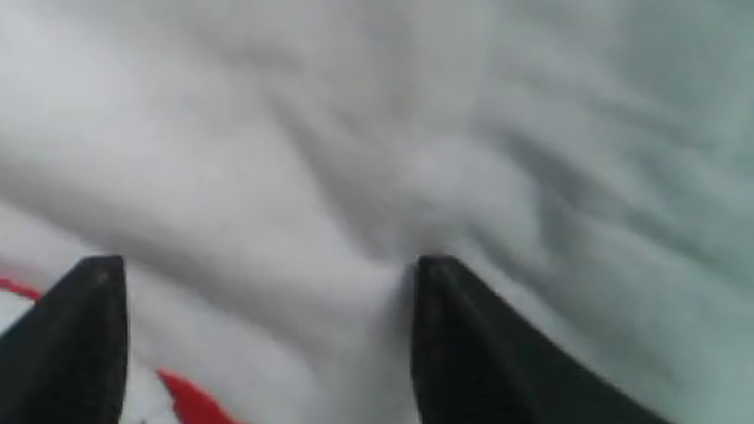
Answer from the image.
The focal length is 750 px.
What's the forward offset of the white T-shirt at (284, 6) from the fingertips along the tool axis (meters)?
0.013 meters.
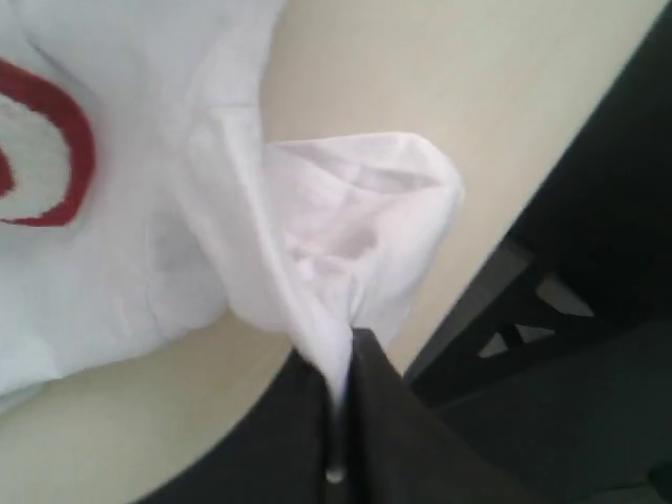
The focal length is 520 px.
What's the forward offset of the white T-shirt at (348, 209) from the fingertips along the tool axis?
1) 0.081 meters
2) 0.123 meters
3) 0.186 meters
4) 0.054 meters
2) 0.123 meters
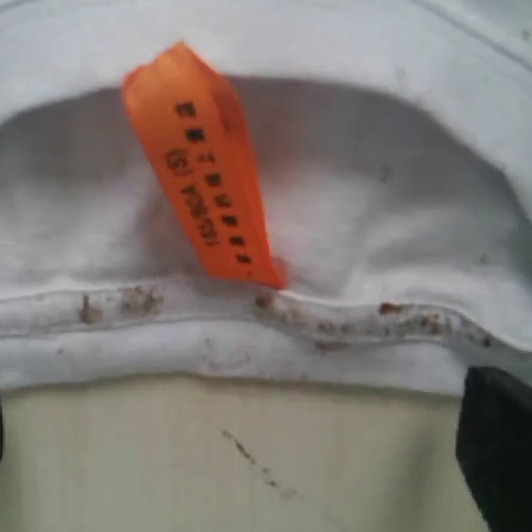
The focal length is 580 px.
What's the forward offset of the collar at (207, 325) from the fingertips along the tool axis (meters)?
0.013 meters.
